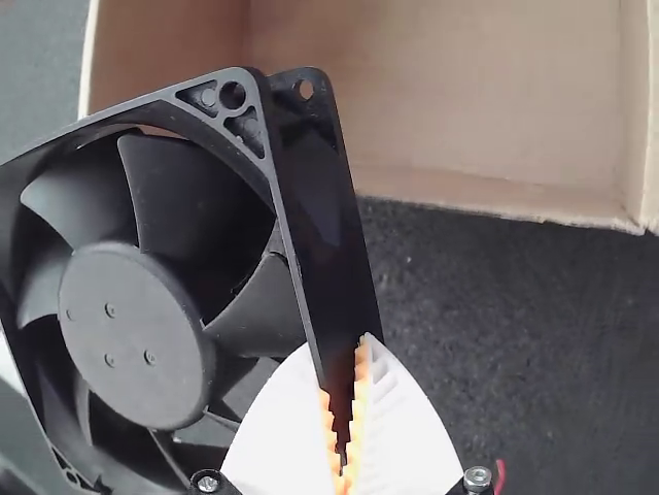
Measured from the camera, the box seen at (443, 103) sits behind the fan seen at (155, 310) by 60 mm.
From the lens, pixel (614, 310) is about 187 mm away.
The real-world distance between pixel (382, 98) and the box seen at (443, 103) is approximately 24 mm.
